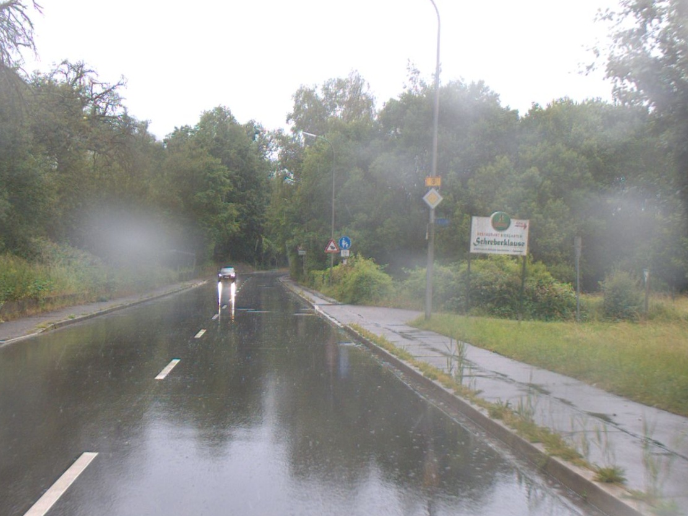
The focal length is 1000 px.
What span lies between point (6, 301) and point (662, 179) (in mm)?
19448

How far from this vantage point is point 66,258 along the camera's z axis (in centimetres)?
4243

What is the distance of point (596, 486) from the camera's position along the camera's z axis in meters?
7.04

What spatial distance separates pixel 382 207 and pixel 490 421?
6118 centimetres

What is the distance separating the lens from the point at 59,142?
4260 cm

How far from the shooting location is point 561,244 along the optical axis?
6744 cm

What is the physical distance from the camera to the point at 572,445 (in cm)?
802

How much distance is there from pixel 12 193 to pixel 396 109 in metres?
46.0

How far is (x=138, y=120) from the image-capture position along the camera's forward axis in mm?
50929

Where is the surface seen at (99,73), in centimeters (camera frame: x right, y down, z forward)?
(-1251, -901, 5049)

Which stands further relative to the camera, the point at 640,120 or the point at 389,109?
the point at 389,109

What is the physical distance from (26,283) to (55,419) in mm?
7537

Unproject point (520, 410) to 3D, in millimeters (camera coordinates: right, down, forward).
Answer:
(1738, 1437, 9979)

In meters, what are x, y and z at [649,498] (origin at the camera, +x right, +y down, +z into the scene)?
(1.87, 1.41, 6.25)

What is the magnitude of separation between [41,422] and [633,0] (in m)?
27.4

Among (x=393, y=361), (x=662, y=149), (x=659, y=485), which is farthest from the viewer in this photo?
(x=393, y=361)

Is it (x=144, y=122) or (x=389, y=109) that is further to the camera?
(x=389, y=109)

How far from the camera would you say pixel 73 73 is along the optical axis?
49.5m

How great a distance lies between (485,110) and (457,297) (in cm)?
3331

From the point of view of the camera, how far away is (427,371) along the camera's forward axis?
46.7 ft

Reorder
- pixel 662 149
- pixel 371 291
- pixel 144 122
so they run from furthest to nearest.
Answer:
pixel 144 122 > pixel 371 291 > pixel 662 149

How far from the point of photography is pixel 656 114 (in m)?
11.5

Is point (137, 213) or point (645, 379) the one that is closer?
point (645, 379)
